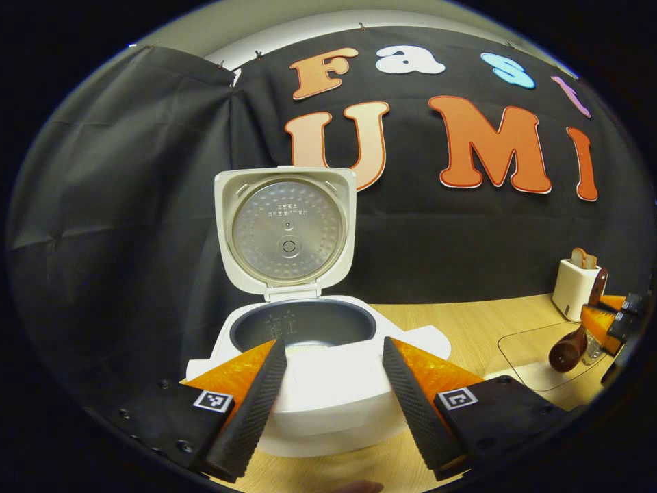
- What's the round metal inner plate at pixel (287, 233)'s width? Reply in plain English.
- 19.1 centimetres or so.
